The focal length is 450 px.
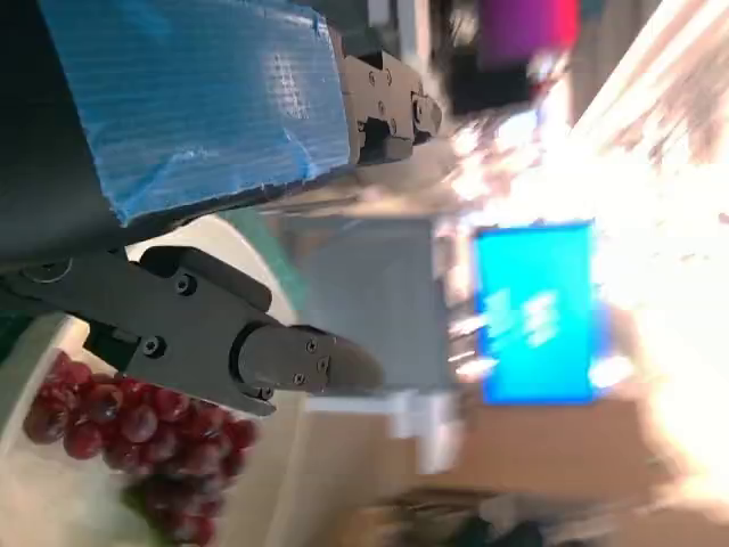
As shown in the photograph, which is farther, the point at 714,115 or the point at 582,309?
the point at 714,115

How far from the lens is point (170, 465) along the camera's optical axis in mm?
251

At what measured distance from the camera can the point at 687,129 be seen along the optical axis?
3.353 metres

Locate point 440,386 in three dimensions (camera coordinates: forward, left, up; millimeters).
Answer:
(1077, -186, -266)

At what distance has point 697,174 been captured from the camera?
11.053 feet

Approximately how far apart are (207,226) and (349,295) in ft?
2.949

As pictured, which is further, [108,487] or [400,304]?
[400,304]

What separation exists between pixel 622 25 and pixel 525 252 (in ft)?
10.798

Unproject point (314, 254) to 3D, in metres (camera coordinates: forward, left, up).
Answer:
(1.193, 0.128, 0.058)

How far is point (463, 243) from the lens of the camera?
6.022 ft

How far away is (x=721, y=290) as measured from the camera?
3346mm

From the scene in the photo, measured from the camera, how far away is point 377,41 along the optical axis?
1.383 meters

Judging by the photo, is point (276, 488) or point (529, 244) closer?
point (276, 488)

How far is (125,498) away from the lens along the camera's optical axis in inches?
10.11

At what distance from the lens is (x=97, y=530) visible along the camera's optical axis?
0.237 metres

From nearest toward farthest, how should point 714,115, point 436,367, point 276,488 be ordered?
1. point 276,488
2. point 436,367
3. point 714,115

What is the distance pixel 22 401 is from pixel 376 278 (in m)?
0.984

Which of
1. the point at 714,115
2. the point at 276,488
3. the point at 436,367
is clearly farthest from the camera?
the point at 714,115

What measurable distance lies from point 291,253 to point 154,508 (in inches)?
38.53

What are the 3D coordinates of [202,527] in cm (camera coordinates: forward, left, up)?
(28.4, 10.3, -16.1)

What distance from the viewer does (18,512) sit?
0.648 feet

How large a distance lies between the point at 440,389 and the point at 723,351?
11.251 ft

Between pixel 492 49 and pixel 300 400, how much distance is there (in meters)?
1.576
